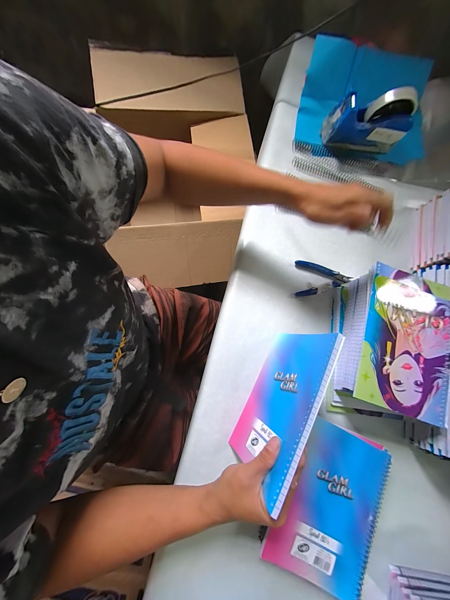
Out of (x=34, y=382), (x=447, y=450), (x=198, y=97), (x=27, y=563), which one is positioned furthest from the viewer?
(x=198, y=97)

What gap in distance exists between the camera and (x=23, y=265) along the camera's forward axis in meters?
0.151

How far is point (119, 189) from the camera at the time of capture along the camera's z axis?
0.228 m

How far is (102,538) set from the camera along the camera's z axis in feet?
0.789

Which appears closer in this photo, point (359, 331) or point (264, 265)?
point (359, 331)

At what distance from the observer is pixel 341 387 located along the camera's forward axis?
1.152ft

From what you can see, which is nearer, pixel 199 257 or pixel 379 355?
pixel 379 355

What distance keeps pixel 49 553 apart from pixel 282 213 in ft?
1.906

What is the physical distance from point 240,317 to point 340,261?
0.246 metres

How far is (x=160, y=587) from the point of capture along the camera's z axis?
29.6cm

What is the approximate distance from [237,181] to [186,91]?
0.448m

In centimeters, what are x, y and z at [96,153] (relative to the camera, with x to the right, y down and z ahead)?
(-11.2, -12.8, 18.9)

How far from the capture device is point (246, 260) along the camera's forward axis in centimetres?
41.4

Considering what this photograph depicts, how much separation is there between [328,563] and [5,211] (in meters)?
0.535

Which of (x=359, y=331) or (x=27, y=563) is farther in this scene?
(x=359, y=331)

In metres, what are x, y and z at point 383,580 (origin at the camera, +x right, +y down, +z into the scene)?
(0.244, 0.432, 0.334)

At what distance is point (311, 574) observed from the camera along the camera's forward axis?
0.980 feet

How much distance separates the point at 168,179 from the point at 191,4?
85.7 cm

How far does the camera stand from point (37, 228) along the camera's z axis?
16.2cm

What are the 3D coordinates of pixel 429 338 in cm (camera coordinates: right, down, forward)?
(32.2, 6.1, 34.1)

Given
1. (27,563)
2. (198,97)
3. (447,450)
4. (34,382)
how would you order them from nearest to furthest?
1. (34,382)
2. (27,563)
3. (447,450)
4. (198,97)

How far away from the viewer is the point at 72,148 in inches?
6.54

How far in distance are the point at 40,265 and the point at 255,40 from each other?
1.080 meters
